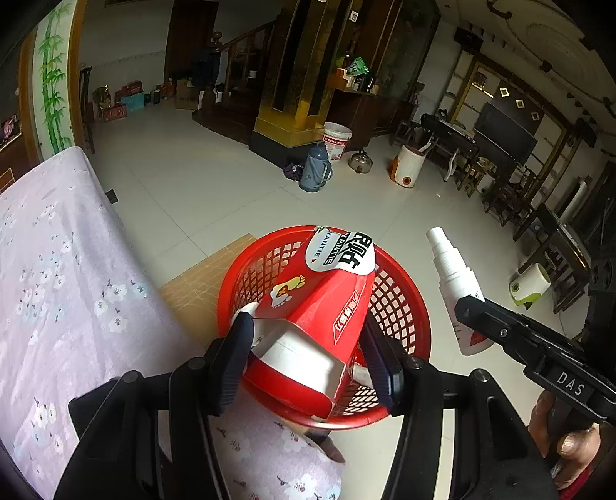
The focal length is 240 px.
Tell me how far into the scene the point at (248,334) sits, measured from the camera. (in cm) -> Approximately 9.4 cm
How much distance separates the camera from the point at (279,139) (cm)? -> Approximately 175.7 cm
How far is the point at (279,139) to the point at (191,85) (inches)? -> Approximately 78.0 in
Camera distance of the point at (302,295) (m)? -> Approximately 0.091 m
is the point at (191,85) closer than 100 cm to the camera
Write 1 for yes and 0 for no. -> 0
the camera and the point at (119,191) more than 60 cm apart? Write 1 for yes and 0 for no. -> 1
